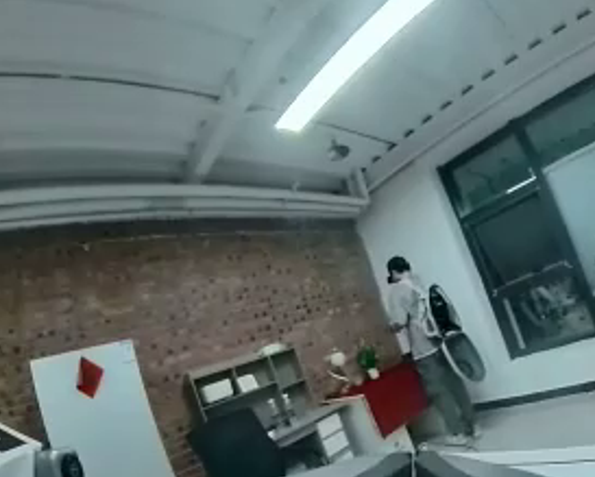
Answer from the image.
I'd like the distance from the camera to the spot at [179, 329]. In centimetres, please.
Around 240.0 centimetres.
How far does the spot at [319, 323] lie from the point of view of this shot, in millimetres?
Somewhere near 3015 millimetres.
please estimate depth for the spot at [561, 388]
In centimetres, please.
196.6 centimetres or so.
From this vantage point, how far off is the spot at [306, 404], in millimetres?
It's about 2468 millimetres away.
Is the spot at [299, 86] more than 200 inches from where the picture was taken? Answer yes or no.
no
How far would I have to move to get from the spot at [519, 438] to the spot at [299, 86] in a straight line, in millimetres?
Just about 2967 millimetres.
